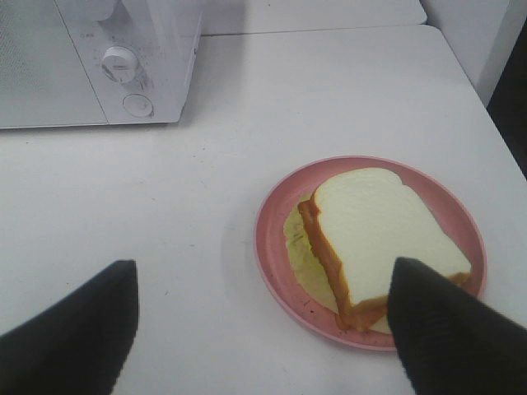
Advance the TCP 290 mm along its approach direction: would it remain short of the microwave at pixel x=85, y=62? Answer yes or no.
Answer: yes
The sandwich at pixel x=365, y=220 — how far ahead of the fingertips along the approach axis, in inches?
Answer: approximately 9 in
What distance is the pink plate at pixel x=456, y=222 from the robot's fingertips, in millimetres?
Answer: approximately 342 mm
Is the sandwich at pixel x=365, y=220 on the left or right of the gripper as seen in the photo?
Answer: right
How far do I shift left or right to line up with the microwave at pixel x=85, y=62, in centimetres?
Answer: left by 19 cm
